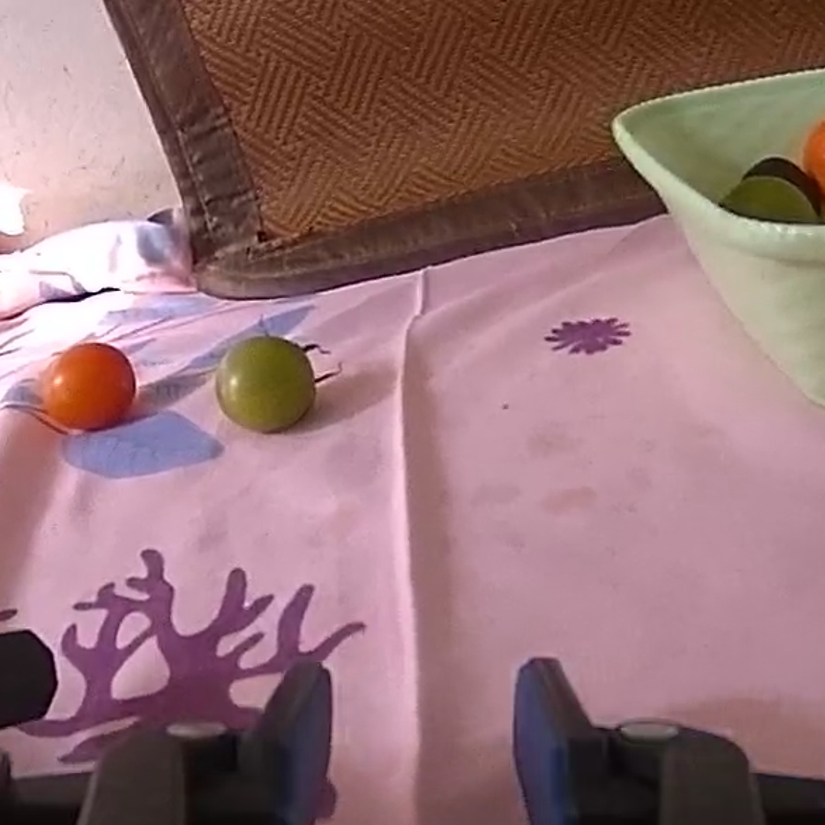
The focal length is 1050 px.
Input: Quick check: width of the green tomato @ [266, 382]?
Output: 2.9 cm
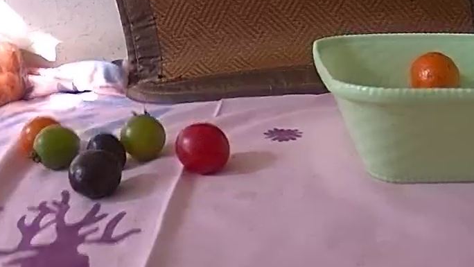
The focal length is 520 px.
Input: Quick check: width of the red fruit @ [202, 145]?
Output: 3.1 cm
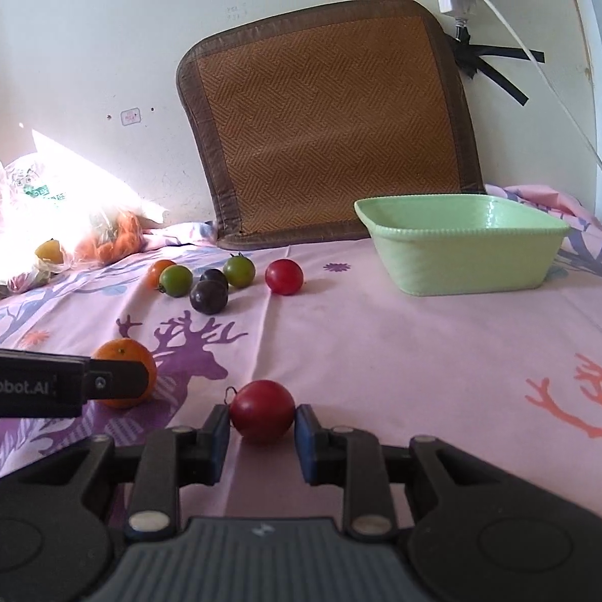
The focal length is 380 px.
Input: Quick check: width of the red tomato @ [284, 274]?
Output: 3.1 cm
